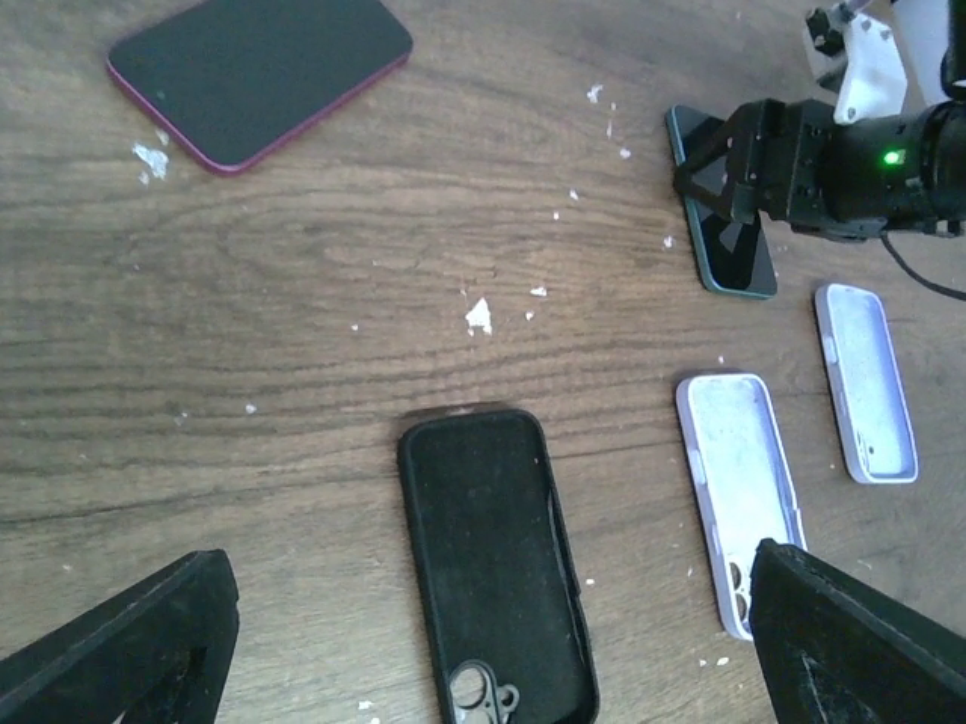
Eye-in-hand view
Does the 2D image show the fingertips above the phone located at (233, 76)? no
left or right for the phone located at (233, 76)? left
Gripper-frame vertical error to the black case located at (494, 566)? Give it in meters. down 0.13 metres
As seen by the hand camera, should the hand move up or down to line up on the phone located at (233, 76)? up
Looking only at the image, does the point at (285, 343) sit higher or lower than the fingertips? higher
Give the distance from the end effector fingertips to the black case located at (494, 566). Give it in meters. about 0.19 metres
